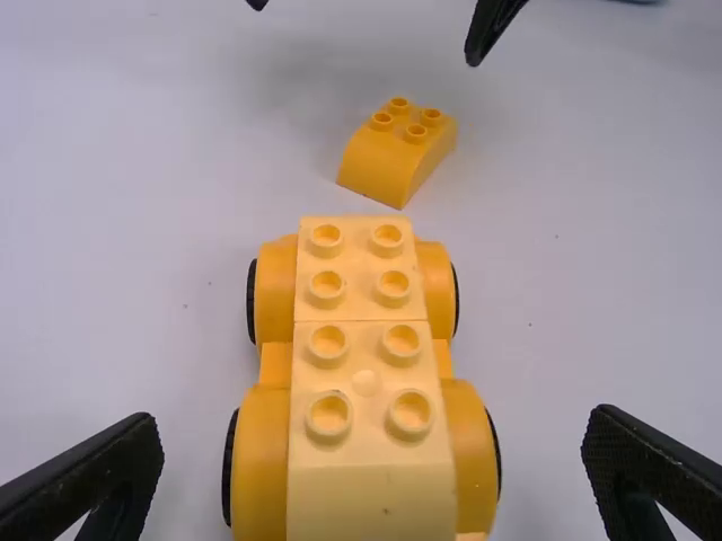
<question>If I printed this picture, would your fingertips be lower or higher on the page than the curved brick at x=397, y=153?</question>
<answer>Lower.</answer>
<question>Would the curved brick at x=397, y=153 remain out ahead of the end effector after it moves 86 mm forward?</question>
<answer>Yep.</answer>
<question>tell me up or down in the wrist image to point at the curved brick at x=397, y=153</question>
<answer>Up.</answer>
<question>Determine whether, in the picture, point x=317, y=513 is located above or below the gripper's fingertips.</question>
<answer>Below.</answer>
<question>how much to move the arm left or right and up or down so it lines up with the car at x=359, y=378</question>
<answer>Left: 3 mm, up: 12 mm.</answer>
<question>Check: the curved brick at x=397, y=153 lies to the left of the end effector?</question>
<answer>Nope.</answer>
